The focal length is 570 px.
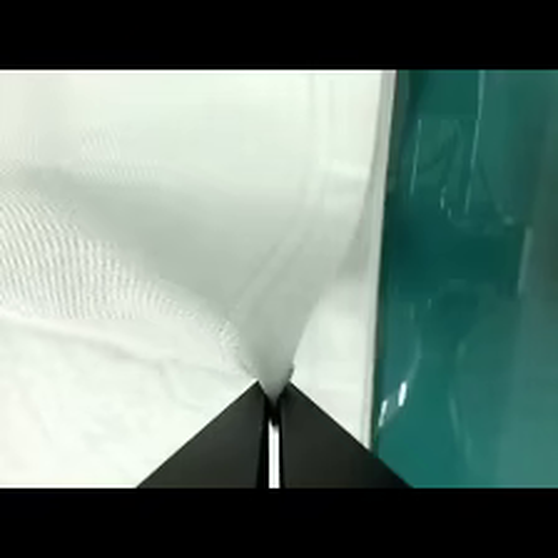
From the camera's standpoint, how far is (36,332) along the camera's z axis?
265 millimetres

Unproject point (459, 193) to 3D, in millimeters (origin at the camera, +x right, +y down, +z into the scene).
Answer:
(75, -40, 196)

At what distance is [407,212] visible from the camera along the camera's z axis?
20.3 centimetres

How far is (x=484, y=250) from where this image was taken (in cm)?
20.1

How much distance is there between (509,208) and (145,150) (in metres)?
0.13

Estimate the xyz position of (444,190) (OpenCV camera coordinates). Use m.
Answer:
(0.070, -0.041, 0.197)

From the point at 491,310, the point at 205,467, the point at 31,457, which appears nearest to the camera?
the point at 205,467

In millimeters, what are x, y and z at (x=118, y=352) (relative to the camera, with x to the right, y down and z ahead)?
(-56, 19, 257)

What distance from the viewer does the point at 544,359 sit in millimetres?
209

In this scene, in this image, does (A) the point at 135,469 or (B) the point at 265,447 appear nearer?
(B) the point at 265,447

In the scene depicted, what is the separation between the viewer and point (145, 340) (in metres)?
0.25

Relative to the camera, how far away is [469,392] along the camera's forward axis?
22.0 cm

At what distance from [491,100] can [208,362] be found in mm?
145

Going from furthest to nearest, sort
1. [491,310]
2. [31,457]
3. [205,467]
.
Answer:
1. [31,457]
2. [491,310]
3. [205,467]

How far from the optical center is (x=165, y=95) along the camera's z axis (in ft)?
0.69

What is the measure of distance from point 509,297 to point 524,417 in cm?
4.9

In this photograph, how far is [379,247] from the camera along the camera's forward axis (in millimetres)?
210

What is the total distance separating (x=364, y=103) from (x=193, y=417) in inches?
5.89

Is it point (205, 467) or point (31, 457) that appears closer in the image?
point (205, 467)

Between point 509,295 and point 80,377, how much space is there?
0.19 meters

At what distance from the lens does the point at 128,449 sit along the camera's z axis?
276 mm

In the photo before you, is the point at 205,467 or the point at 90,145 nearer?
the point at 205,467

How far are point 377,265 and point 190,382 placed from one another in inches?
3.80
